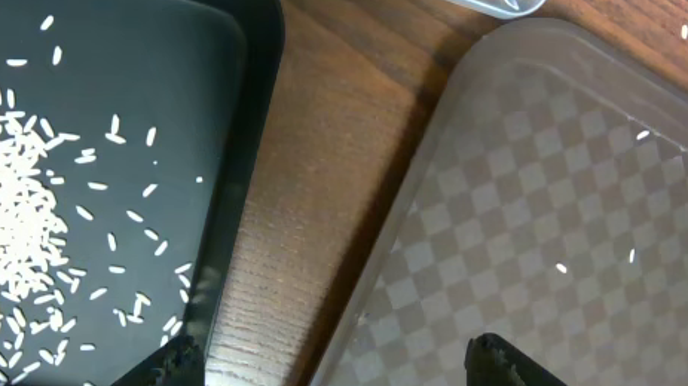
Tell me how far into the scene the spot at (617,300) sits, measured from the camera. I need it in centimeters. Use a full sentence. Answer: From the viewpoint of this photo, the spot at (617,300) is 24.0 cm away.
Please estimate how far the spot at (155,169) lies from the spot at (335,28). I need it in centimeters. Use a full sentence. Answer: The segment joining the spot at (155,169) and the spot at (335,28) has a length of 9.0 cm.
What's the spatial distance between the spot at (358,63) and the spot at (471,315), in centimeters? Use a full sentence. Answer: The spot at (358,63) and the spot at (471,315) are 12.3 cm apart.
distance from camera to the spot at (335,28), in centimeters? Use a full sentence. Answer: From where the picture was taken, the spot at (335,28) is about 19.5 cm away.
Work out whether the spot at (217,199) or the spot at (471,315) is the more distant one. Use a full sentence. Answer: Of the spot at (217,199) and the spot at (471,315), the one sitting further away is the spot at (471,315).
does the spot at (358,63) exceed 30 cm in distance from the camera
(yes/no) Answer: no
How far is the spot at (155,169) from where the picture was taken, in centimeters? Use a full sentence. Answer: The distance between the lens and the spot at (155,169) is 18.1 cm.
